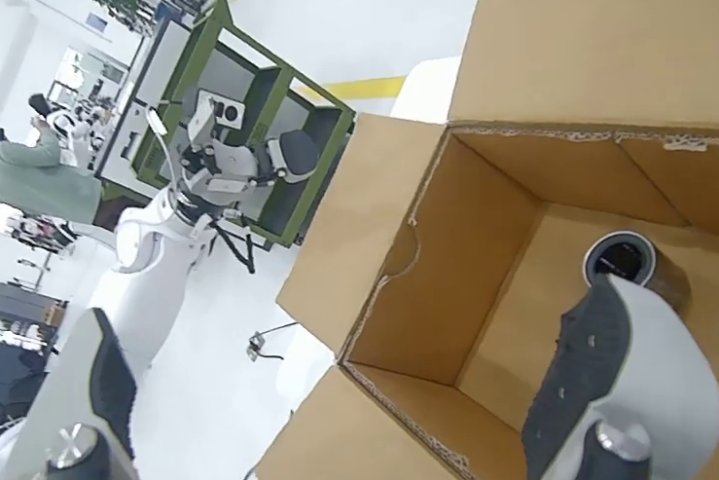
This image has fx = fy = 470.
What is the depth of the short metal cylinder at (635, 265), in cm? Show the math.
True size ~ 7.8 cm
Opposite edges: (588, 251), (687, 281)
Apparent size = sqrt((687 - 588)**2 + (281 - 251)**2) = 103 px
Depth = focal length * true size / apparent size = 470 * 7.8 / 103 = 35.6 cm
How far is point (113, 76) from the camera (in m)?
5.320
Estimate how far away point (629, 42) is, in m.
0.261
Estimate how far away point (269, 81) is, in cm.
180.8
